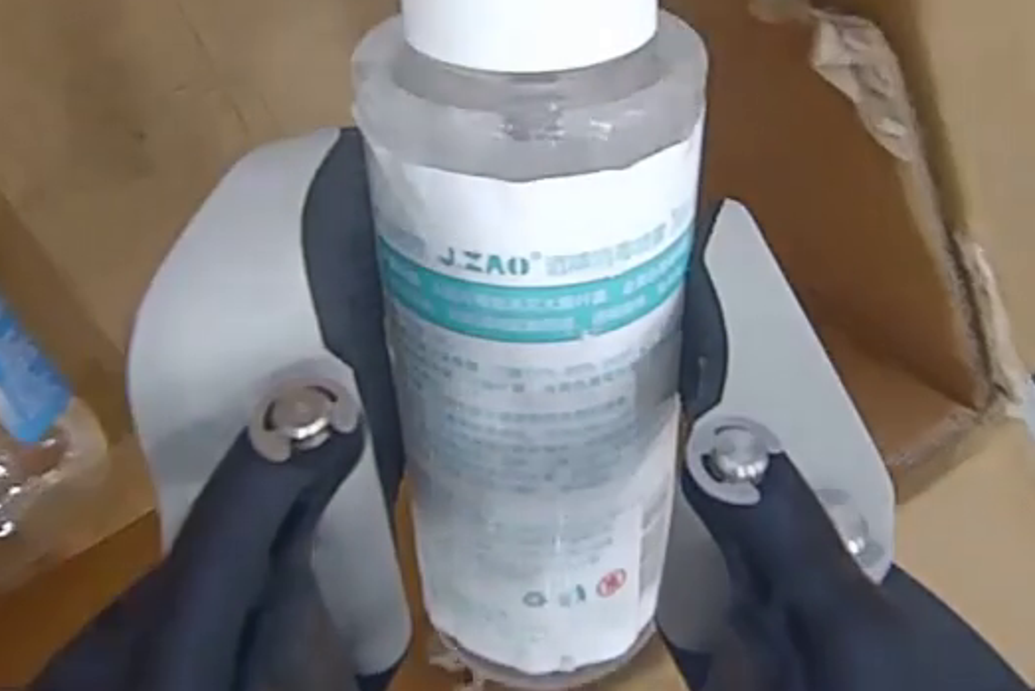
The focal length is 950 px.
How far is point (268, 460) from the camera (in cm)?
8.8
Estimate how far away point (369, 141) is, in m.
0.105
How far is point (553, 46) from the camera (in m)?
0.095
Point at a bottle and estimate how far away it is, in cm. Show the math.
Position in the image: (529, 99)
Edges: (355, 89), (705, 89)
Span in pixels = 705 - 355 = 350 px
Physical span ≈ 3.8 cm
Distance = focal length × physical span / span in pixels = 950 × 3.8 / 350 = 10.3 cm
